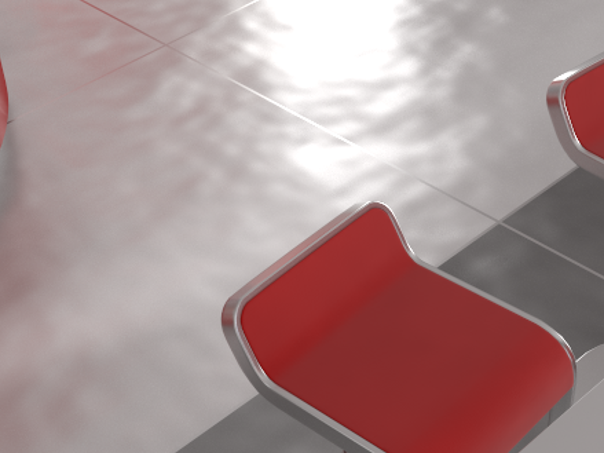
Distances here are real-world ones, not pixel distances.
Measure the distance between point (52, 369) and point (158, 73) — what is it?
1425 mm

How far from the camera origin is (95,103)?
4035 millimetres

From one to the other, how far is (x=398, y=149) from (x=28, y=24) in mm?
1601

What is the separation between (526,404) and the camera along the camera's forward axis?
1.94m

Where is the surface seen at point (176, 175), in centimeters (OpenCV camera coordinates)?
(-38, -15, 369)

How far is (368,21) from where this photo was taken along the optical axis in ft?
14.3

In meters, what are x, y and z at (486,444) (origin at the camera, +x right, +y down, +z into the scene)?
(0.28, 0.33, 1.88)

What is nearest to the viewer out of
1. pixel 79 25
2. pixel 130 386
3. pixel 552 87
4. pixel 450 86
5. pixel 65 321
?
pixel 552 87

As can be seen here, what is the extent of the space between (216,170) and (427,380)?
1867 millimetres

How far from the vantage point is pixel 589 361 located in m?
2.97

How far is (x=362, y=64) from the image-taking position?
13.6ft

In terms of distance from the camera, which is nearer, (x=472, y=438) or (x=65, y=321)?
(x=472, y=438)

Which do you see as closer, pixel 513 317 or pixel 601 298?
pixel 513 317

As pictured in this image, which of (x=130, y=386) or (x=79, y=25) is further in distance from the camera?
(x=79, y=25)

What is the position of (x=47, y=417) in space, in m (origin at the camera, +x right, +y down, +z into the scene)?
(-0.61, 0.46, 2.93)

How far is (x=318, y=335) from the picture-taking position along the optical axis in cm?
202

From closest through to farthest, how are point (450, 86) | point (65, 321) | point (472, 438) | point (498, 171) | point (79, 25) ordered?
1. point (472, 438)
2. point (65, 321)
3. point (498, 171)
4. point (450, 86)
5. point (79, 25)

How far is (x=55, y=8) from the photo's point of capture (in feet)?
15.0

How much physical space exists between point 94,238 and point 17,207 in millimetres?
303

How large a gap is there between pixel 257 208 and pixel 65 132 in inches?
30.5

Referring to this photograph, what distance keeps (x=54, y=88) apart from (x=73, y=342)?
128 cm

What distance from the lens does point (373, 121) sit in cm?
386

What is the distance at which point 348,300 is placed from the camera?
2075 millimetres
